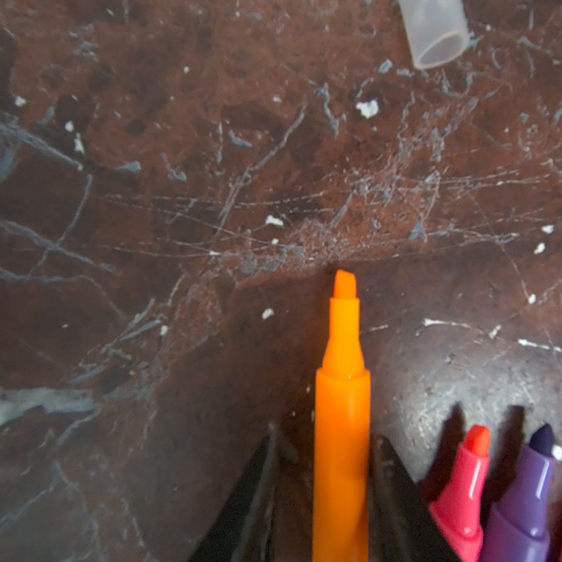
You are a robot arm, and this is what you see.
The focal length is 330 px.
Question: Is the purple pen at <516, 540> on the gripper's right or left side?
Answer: right

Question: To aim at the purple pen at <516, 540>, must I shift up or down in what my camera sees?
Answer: down

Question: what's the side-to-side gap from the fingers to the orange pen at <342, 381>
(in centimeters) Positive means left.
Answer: -0.4

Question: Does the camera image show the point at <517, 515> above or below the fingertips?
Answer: below

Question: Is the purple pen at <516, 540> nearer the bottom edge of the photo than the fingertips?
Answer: yes

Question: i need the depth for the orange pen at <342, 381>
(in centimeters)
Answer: 8.6

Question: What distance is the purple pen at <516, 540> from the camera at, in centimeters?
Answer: 9.0

